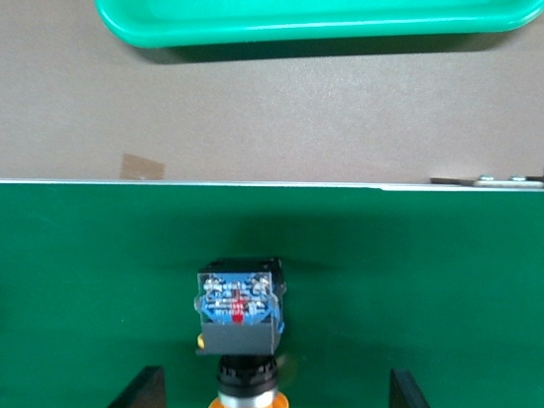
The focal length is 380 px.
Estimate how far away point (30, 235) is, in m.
0.195
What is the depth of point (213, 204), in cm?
18.5
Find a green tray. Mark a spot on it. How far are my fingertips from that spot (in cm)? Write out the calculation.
Where the fingertips would meet: at (280, 379), depth ≈ 16.4 cm
Green tray: at (148, 24), depth ≈ 22.2 cm
Ahead = object depth - fingertip depth = 22.2 - 16.4 = 5.8 cm
Right of the fingertips ≈ -8.1 cm
Down from the fingertips ≈ -18.6 cm
Straight-line distance = √(ahead² + right² + down²) = √(5.8² + (-8.1)² + (-18.6)²) = 21.1 cm
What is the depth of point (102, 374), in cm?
20.6
